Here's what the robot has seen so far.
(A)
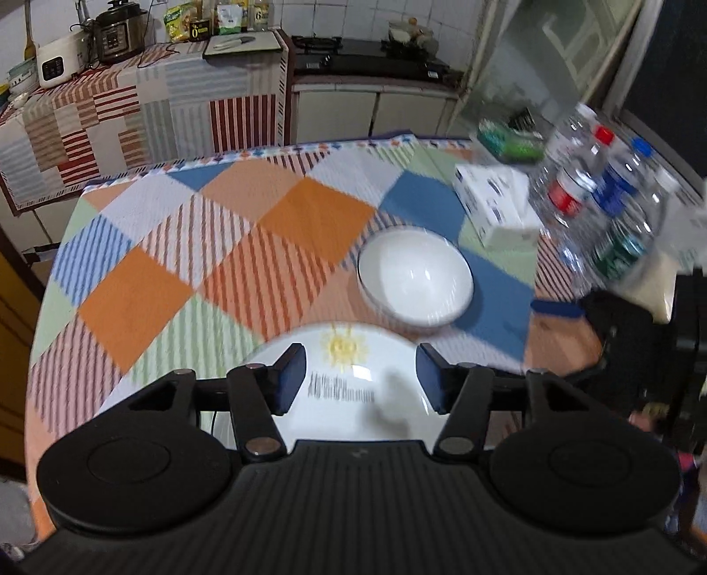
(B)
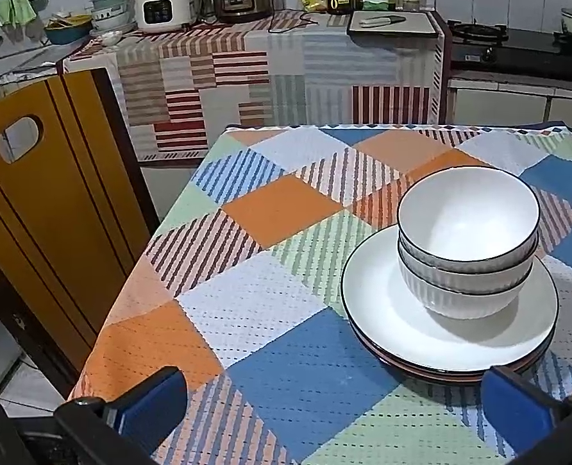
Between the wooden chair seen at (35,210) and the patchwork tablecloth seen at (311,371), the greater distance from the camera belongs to the wooden chair.
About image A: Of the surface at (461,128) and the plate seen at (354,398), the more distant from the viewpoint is the surface at (461,128).
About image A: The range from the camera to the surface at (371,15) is 124 cm.
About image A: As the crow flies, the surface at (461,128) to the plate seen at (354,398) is 125 cm.
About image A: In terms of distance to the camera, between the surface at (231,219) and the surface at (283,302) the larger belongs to the surface at (231,219).
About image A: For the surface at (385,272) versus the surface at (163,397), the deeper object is the surface at (385,272).
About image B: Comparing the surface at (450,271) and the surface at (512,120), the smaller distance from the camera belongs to the surface at (450,271).
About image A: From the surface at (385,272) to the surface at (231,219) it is 21 cm.
